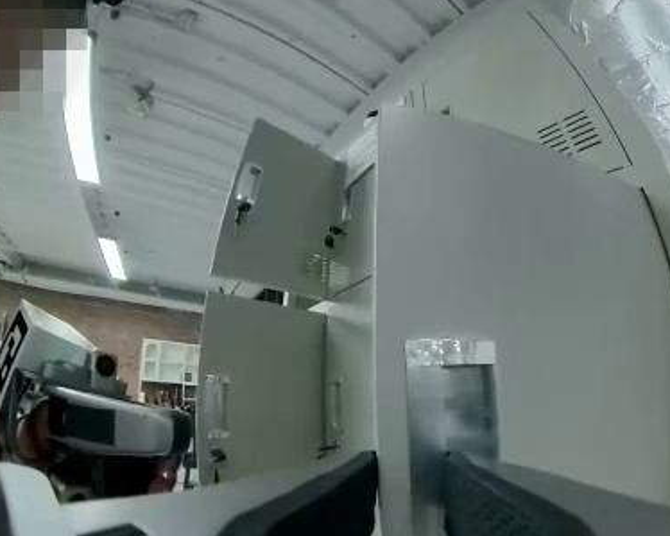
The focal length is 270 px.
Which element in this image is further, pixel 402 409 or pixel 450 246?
pixel 450 246

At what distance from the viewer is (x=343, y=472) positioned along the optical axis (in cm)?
8.2

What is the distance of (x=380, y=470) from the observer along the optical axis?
0.296ft

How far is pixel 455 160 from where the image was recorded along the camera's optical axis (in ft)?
0.467

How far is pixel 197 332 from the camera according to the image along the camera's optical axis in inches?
191.99

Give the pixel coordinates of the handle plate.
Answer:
(452, 404)

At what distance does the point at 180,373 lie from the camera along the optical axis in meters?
4.357

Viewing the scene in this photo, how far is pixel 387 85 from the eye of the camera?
1492mm

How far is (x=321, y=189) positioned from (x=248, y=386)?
50.4 centimetres

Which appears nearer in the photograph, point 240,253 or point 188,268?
point 240,253

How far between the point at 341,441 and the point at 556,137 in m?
0.584

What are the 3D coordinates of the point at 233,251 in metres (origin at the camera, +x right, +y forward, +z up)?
(-0.198, 0.549, 0.034)

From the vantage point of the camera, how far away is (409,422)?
9.8 cm

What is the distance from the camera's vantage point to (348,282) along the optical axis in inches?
22.14

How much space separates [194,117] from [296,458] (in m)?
2.225

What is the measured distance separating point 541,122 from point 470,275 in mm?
316

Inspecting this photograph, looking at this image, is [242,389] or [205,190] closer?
[242,389]

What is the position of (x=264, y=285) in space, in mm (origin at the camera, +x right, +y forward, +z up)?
(-145, 572, -34)
